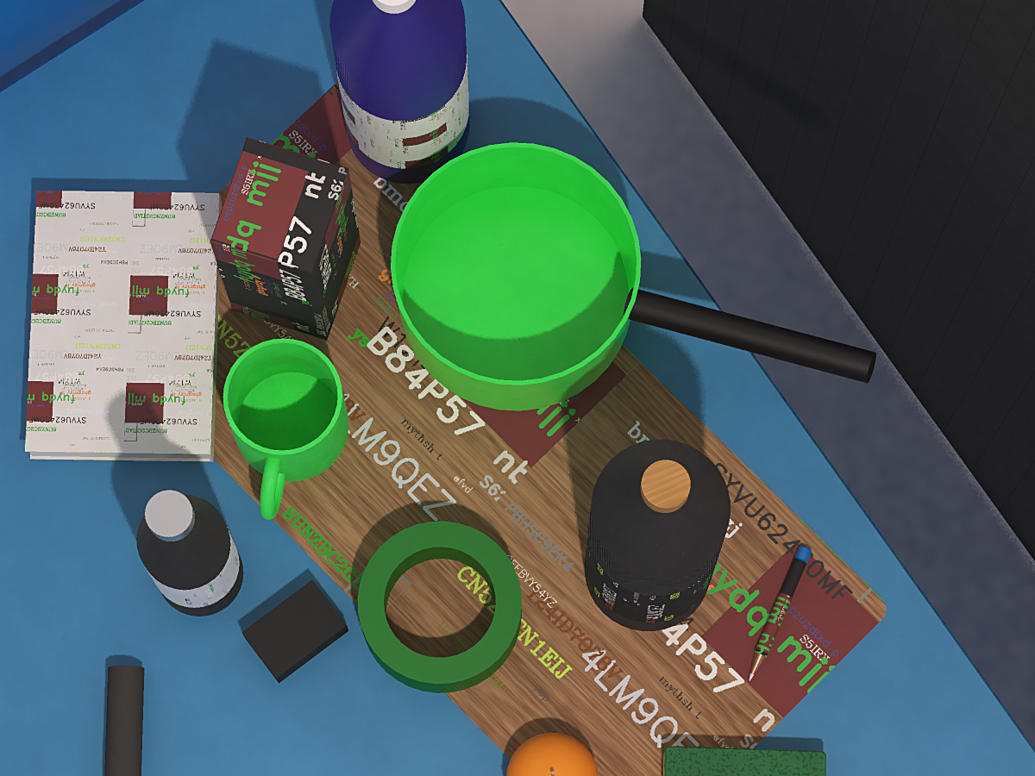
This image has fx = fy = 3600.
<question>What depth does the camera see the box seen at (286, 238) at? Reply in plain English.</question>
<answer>Approximately 235 centimetres.</answer>
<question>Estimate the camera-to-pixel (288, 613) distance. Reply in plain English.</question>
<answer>246 centimetres.</answer>
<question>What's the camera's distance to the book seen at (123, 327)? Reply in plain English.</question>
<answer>Looks like 250 centimetres.</answer>
